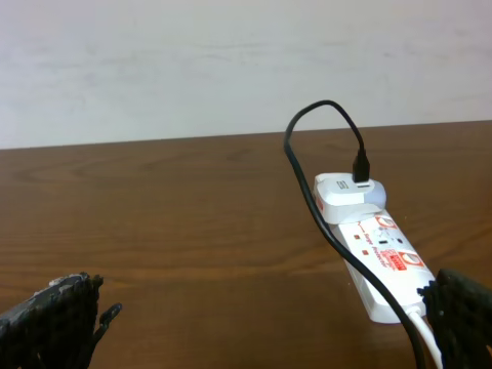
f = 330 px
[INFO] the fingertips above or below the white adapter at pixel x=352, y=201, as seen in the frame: below
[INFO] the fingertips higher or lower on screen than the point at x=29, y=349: higher
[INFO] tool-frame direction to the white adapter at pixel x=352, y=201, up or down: down
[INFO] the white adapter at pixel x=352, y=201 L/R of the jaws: right
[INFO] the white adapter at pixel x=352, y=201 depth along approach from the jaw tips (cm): 23
